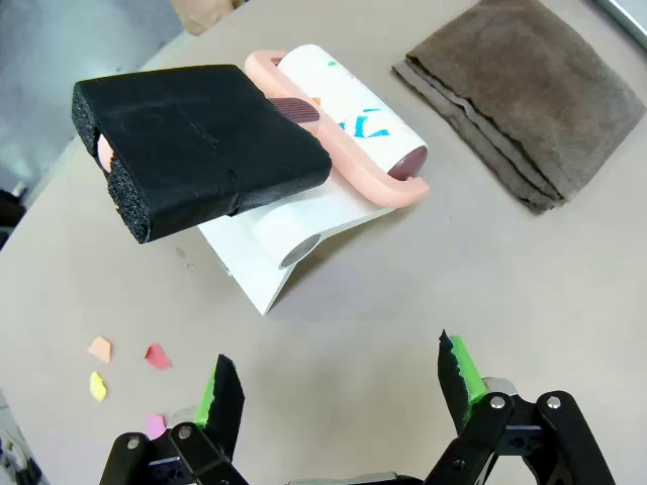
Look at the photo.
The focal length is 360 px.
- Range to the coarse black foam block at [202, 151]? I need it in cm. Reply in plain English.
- From where the picture was taken, the coarse black foam block at [202, 151] is about 12.0 cm away.
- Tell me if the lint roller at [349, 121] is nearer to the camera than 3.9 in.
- nope
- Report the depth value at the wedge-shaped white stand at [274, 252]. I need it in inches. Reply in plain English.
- Along the camera's viewing axis, the wedge-shaped white stand at [274, 252] is 6.1 in out.
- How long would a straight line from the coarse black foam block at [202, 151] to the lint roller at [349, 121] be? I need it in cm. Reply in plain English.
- The direct distance between the coarse black foam block at [202, 151] and the lint roller at [349, 121] works out to 9.1 cm.
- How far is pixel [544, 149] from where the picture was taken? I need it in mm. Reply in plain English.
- Looking through the camera, pixel [544, 149] is about 222 mm away.
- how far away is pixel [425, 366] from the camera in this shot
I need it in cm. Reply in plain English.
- The depth of pixel [425, 366] is 22.9 cm.
